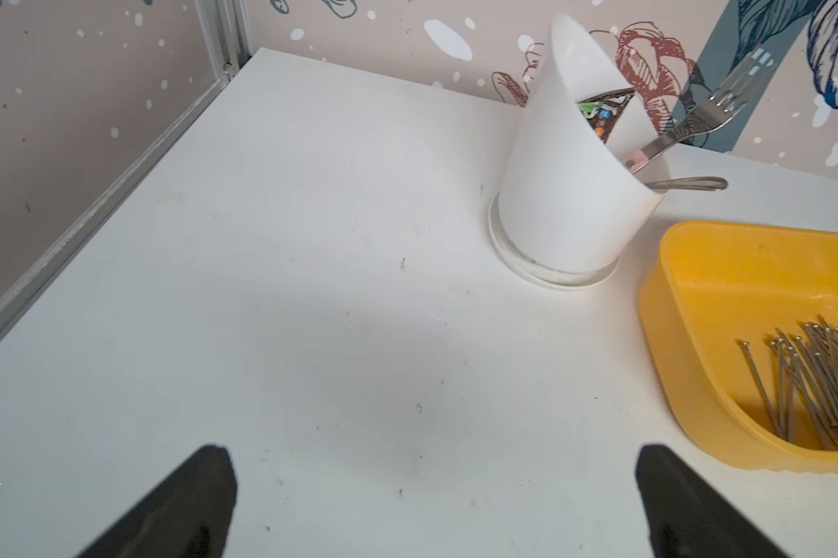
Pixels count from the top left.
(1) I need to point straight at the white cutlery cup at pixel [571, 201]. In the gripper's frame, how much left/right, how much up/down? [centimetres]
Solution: 8.6 centimeters to the right, 3.2 centimeters down
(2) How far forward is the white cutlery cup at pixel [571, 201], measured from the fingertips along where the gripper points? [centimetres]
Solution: 19.7 centimeters
